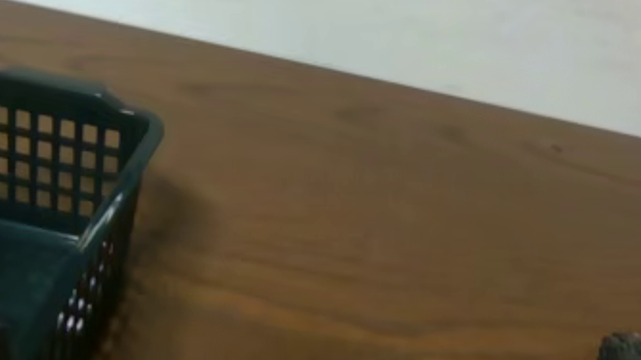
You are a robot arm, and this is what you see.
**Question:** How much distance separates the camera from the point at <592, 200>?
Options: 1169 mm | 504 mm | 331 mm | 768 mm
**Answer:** 504 mm

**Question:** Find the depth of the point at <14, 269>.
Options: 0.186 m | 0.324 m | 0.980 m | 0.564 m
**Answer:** 0.324 m

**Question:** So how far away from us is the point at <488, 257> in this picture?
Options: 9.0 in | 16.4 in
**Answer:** 16.4 in

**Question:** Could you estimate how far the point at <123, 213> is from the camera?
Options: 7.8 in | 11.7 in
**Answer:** 11.7 in

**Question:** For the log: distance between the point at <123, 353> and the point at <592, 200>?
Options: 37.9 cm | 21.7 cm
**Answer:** 37.9 cm

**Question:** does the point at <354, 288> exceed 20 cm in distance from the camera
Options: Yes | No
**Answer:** Yes

